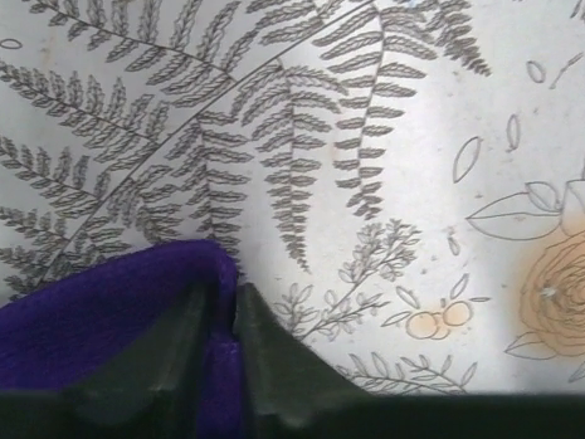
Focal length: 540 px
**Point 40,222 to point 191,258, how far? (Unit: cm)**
Roughly 4.1 centimeters.

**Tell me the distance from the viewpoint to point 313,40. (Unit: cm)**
Roughly 13.1 centimeters.

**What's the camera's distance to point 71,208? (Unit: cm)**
Roughly 13.7 centimeters.

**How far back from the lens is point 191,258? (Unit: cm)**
Roughly 14.4 centimeters.

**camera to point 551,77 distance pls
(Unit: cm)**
Roughly 14.3 centimeters.

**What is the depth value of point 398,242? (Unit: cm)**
Roughly 15.3 centimeters.

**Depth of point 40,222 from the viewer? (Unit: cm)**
Roughly 13.7 centimeters.

